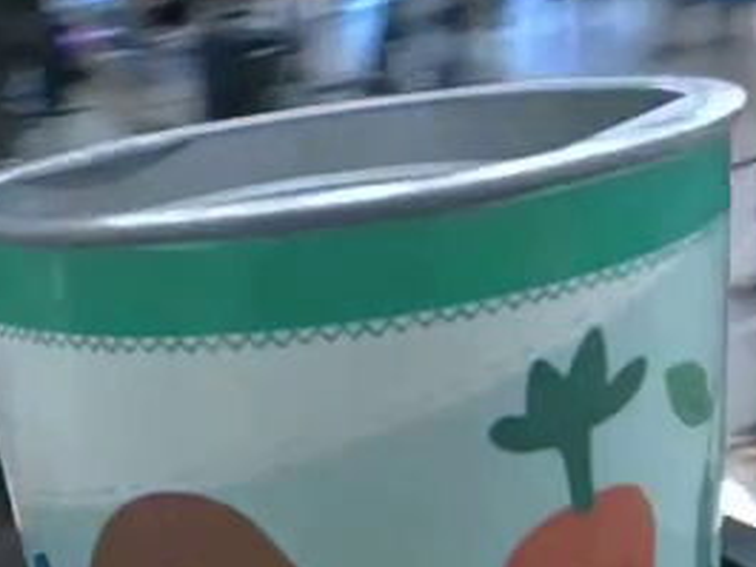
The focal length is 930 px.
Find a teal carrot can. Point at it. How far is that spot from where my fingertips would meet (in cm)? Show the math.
Where the fingertips would meet: at (378, 521), depth ≈ 10.9 cm
Teal carrot can: at (343, 317), depth ≈ 5.3 cm
Ahead = object depth − fingertip depth = 5.3 − 10.9 = -5.6 cm
Right of the fingertips ≈ -0.7 cm
Down from the fingertips ≈ -2.1 cm
Distance = √(ahead² + right² + down²) = √((-5.6)² + (-0.7)² + (-2.1)²) = 6.0 cm
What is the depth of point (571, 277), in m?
0.055
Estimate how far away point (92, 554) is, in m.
0.063
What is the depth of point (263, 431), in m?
0.056
